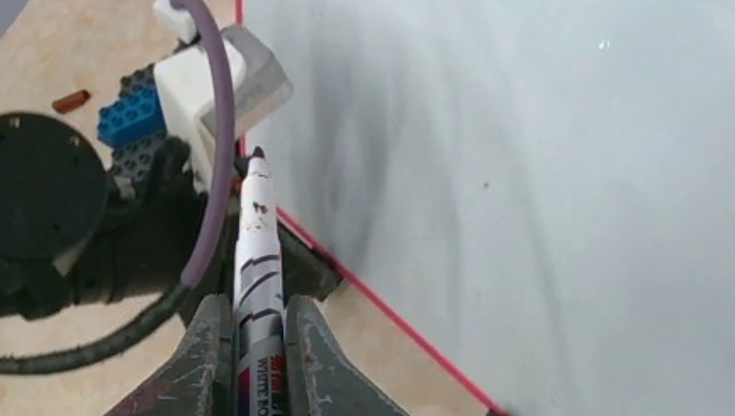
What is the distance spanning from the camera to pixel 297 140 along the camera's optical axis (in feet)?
1.439

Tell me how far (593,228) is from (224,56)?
15.9 centimetres

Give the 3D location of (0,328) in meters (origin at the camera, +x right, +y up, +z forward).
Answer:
(-0.317, -0.104, 0.602)

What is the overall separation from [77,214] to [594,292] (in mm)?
196

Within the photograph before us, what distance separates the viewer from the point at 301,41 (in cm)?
40.0

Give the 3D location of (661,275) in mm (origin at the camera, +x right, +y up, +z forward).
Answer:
(100, -24, 266)

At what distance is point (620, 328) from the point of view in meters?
0.287

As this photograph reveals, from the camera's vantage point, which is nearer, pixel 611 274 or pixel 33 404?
pixel 611 274

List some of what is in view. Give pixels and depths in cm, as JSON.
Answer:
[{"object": "small red cap", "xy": [72, 101], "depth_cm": 68.5}, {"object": "whiteboard marker", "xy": [258, 267], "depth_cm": 14.2}]

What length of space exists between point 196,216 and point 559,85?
0.172 metres

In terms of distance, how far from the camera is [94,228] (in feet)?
0.827

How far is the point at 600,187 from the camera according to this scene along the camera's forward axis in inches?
10.82

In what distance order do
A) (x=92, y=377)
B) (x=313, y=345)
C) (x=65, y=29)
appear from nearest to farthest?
1. (x=313, y=345)
2. (x=92, y=377)
3. (x=65, y=29)

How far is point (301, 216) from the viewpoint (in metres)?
0.472

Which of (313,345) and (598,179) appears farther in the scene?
(598,179)

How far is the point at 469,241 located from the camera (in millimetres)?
343

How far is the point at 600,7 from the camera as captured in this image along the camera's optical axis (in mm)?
254

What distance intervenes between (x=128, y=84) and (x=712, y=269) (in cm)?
53.0
